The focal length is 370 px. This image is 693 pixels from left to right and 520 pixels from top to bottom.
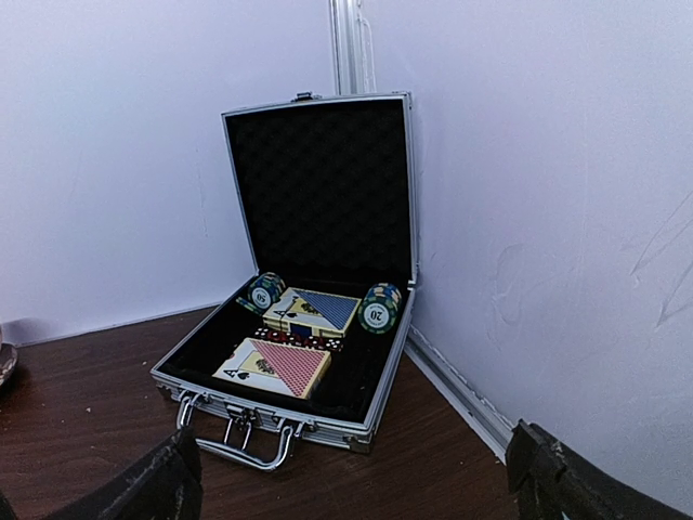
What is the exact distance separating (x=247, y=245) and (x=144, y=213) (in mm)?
146

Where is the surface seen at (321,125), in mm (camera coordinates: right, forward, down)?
(-31, 352, -132)

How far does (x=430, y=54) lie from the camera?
0.31 meters

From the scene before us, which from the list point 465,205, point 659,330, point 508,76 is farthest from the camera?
point 465,205

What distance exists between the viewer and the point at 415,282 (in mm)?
406

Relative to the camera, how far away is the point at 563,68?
184 mm

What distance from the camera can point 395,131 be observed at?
334 mm

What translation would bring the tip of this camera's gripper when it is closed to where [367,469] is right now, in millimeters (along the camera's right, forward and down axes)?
(10, 140, 97)

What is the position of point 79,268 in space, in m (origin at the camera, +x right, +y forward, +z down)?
(-0.366, 0.400, 0.015)

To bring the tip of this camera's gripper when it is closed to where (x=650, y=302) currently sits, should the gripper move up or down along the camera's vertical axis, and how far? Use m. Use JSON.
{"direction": "up", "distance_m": 0.028}

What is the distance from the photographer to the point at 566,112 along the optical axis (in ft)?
0.63

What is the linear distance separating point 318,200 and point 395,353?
0.18m

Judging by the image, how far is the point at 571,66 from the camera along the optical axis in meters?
0.18

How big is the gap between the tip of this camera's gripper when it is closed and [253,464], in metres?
0.18

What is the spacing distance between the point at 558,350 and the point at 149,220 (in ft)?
1.53

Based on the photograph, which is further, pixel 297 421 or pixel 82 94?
pixel 82 94

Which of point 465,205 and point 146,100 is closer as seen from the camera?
point 465,205

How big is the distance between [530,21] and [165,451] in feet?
0.96

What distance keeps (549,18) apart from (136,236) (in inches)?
19.29

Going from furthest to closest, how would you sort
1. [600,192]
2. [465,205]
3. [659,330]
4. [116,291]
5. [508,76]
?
1. [116,291]
2. [465,205]
3. [508,76]
4. [600,192]
5. [659,330]

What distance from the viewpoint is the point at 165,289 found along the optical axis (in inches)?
18.10

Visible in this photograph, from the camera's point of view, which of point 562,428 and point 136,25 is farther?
point 136,25

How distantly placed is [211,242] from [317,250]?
14.9 cm

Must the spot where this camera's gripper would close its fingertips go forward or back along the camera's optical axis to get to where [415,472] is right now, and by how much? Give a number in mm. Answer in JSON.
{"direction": "forward", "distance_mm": 133}

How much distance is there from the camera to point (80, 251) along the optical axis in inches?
15.57

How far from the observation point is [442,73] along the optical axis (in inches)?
11.88

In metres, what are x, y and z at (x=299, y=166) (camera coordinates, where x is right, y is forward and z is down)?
(-0.056, 0.384, -0.097)
